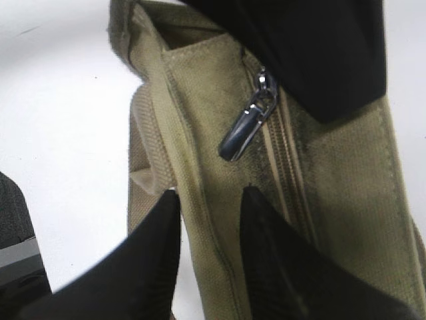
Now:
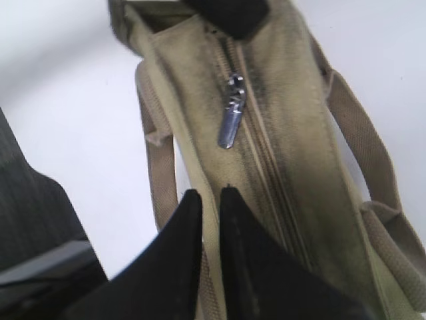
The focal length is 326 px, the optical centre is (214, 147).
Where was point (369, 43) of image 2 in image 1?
[395, 91]
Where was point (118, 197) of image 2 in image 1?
[79, 214]
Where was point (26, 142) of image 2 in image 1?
out of view
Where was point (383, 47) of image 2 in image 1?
[409, 98]
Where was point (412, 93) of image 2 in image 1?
out of view
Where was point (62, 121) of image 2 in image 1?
[29, 113]
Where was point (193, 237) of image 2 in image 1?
on the gripper
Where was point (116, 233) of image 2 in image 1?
[69, 257]
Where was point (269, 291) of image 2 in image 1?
on the gripper
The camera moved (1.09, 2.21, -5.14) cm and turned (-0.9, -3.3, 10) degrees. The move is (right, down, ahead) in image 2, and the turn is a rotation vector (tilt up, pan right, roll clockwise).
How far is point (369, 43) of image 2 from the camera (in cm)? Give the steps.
Same point in image 1: (395, 91)
Lens distortion: small
Corrected for the turn = (395, 91) rotated by (0.9, 3.3, -10) degrees = (407, 50)
Shift in x = 407 - 369 = 38 px
Pixels from centre = 407 - 214 = 193 px
Depth = (focal length × move right - pixels from centre × move ahead) / shift = (326 × 1.09 - 193 × (-5.14)) / 38 = (355.34 - (-992.02)) / 38 = 1347.36 / 38 = 35.5 cm
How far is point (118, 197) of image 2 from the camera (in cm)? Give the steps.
Same point in image 1: (79, 214)
Lens distortion: small
Corrected for the turn = (79, 214) rotated by (0.9, 3.3, -10) degrees = (114, 228)
Shift in y = 228 - 197 = 31 px
Pixels from centre = 228 - 147 = 81 px
Depth = (focal length × move down - pixels from centre × move ahead) / shift = (326 × 2.21 - 81 × (-5.14)) / 31 = (720.46 - (-416.34)) / 31 = 1136.8 / 31 = 36.7 cm
